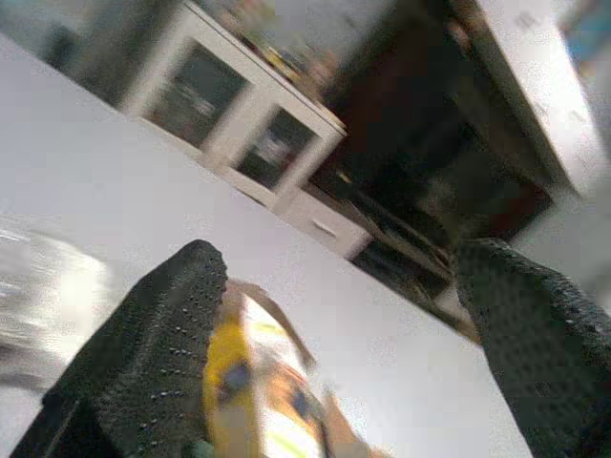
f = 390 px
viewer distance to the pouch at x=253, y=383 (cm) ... 22
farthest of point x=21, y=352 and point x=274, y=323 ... point x=274, y=323
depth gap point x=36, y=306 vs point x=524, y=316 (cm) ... 11
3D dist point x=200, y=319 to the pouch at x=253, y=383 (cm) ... 15
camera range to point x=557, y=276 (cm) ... 8
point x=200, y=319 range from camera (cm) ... 9
